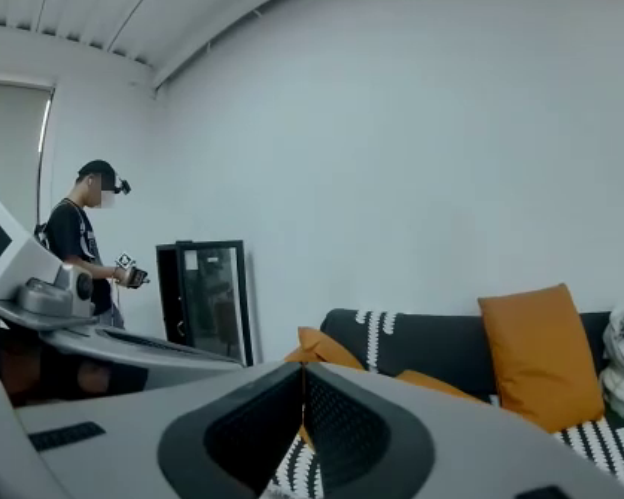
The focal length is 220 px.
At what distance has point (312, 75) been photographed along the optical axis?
1105 millimetres

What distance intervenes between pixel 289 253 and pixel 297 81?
102.0 cm

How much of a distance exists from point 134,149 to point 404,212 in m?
2.335

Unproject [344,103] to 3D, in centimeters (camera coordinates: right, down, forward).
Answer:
(17.0, -74.7, 103.7)

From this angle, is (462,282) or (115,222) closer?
(462,282)

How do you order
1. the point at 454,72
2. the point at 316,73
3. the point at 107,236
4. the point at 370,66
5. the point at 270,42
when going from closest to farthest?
1. the point at 454,72
2. the point at 370,66
3. the point at 316,73
4. the point at 270,42
5. the point at 107,236

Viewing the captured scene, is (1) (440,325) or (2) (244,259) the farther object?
(2) (244,259)

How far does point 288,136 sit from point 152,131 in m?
1.673

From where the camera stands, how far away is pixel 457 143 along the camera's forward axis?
2.678ft

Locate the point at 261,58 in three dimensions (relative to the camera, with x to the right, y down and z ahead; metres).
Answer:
(-0.339, -1.305, 1.257)

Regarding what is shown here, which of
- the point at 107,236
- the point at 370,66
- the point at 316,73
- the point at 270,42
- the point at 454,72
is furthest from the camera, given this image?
the point at 107,236

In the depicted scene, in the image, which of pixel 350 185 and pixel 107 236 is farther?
pixel 107 236

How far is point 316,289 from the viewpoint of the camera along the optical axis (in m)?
1.185

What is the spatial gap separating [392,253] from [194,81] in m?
2.171

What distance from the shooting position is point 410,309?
0.962 m

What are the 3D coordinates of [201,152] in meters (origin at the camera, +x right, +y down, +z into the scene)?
(-0.850, -0.752, 1.568)

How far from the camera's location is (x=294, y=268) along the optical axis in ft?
4.072

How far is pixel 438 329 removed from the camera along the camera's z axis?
2.771 feet

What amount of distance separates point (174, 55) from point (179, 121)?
649 mm

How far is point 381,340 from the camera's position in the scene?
0.937 meters

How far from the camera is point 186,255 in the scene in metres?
1.179

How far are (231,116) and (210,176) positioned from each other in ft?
1.481

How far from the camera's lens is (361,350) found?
3.178 feet
